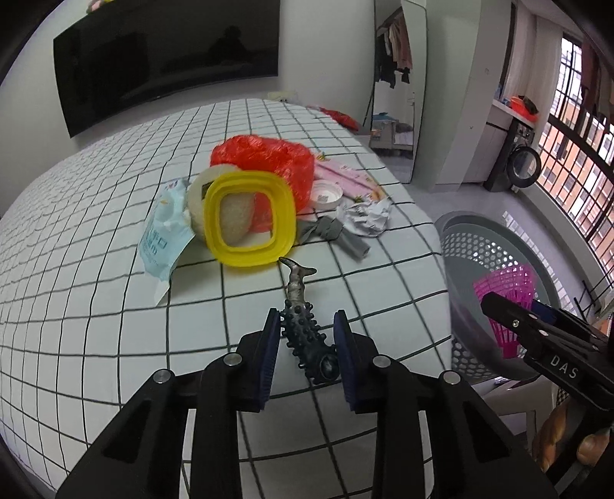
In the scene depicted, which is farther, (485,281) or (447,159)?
(447,159)

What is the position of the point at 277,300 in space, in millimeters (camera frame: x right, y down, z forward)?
(-22, 32, 168)

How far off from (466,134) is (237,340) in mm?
1832

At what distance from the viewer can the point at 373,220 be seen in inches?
7.91

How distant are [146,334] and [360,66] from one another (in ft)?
5.50

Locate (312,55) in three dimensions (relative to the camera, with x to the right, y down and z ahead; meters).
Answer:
(0.028, -1.198, 1.019)

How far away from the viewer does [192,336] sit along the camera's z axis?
0.14 m

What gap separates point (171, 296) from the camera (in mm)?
163

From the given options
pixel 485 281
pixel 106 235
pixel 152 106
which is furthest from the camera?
pixel 152 106

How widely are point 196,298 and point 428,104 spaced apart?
182.6 cm

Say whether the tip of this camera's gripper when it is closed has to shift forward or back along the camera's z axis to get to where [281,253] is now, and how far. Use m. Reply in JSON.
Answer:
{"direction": "forward", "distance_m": 0.056}

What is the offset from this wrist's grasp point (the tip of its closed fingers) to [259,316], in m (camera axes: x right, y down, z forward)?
(-0.033, 0.007, 0.029)

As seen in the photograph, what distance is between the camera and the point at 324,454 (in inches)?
3.96

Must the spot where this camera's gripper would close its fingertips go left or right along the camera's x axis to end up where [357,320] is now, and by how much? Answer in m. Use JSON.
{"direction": "right", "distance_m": 0.035}

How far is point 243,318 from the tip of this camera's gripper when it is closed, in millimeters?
53

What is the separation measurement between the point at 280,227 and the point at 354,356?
135mm

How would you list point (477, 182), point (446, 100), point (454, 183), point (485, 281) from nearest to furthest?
point (485, 281) < point (446, 100) < point (454, 183) < point (477, 182)

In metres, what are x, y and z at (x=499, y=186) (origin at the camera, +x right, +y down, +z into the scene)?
(1.978, -0.725, 1.737)

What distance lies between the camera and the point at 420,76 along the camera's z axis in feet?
3.68

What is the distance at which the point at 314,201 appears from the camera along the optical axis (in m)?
0.23

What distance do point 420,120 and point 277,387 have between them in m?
1.82

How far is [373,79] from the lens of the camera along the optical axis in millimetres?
1201

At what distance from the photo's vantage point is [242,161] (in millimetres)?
203

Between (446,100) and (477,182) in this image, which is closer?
(446,100)

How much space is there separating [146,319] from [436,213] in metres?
1.68

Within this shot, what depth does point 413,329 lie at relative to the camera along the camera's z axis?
6.09 inches

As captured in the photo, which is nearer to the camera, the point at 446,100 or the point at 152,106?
the point at 152,106
